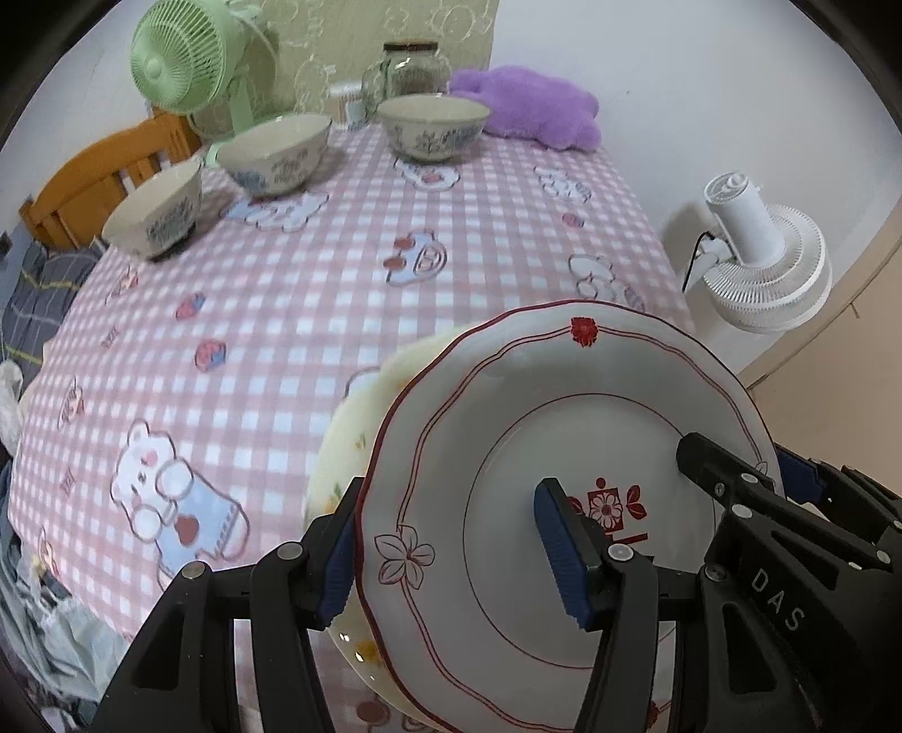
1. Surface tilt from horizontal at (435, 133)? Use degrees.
75°
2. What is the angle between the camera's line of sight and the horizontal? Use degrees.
59°
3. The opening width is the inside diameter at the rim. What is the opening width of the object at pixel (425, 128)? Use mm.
113 mm
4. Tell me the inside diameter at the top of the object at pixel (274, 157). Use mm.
114 mm
